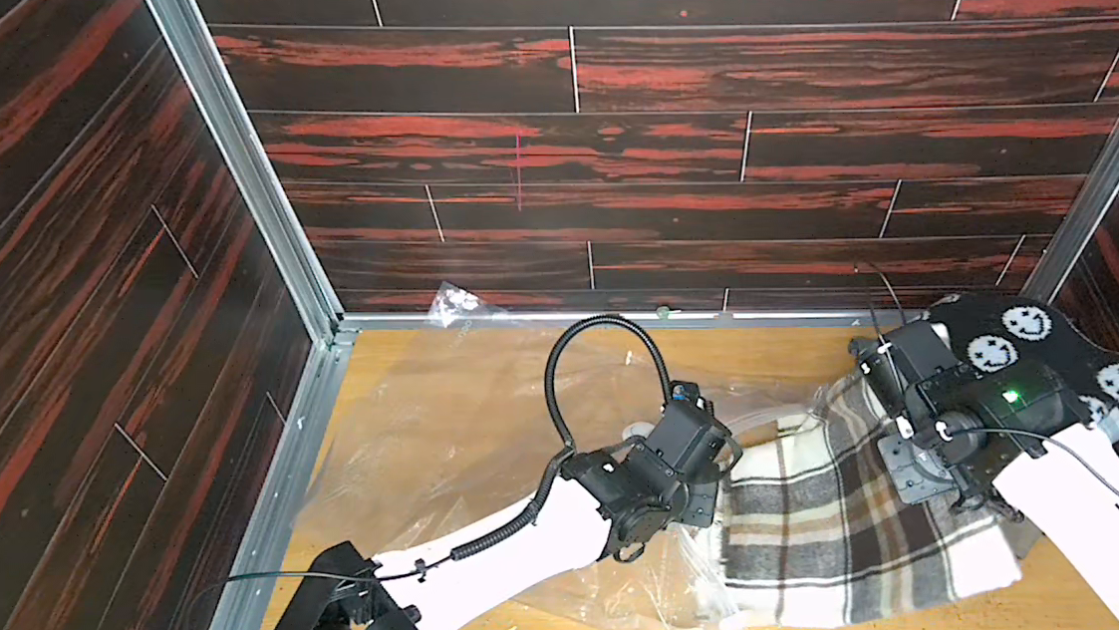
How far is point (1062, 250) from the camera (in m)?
1.12
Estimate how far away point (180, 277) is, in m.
0.88
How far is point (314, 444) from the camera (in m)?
1.09
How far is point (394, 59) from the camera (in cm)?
90.6
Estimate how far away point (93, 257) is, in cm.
74.3
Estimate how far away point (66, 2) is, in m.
0.71
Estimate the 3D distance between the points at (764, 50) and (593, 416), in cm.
52.9
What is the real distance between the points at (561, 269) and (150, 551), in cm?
66.8
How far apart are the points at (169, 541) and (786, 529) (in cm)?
74.8
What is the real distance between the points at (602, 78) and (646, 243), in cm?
28.2
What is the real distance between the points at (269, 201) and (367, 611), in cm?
76.5
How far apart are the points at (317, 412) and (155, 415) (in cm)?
31.3
